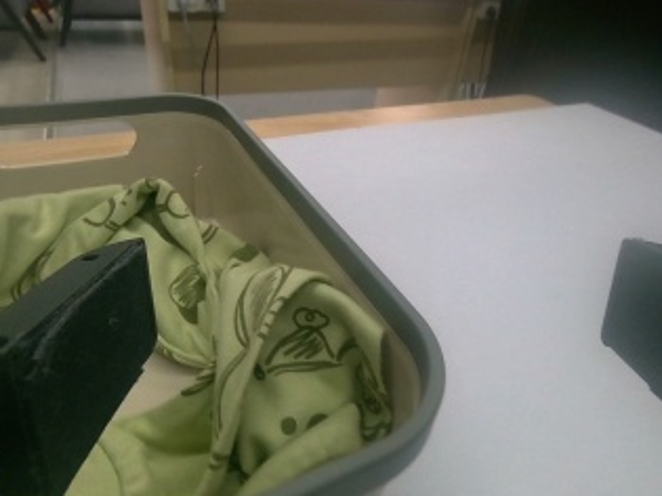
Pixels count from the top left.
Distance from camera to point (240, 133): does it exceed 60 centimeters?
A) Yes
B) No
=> B
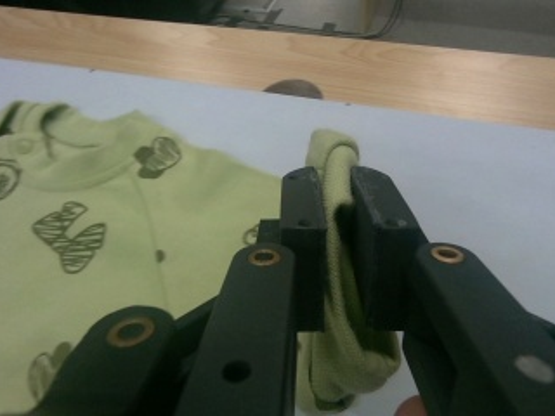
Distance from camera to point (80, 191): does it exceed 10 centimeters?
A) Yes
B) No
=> A
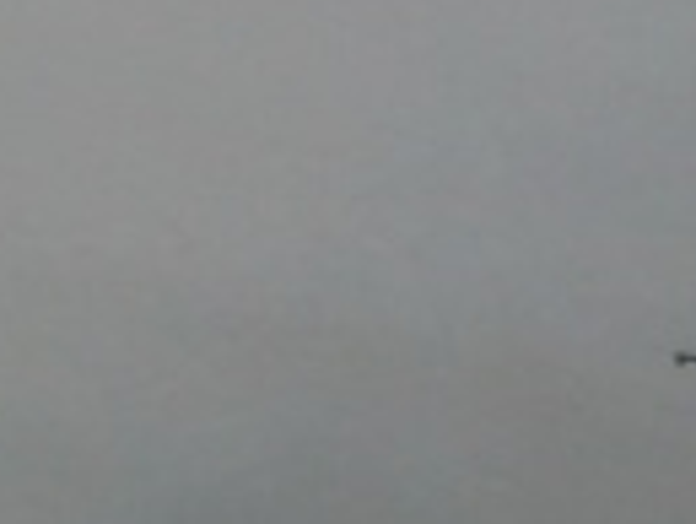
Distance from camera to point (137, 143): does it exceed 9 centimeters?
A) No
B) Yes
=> B
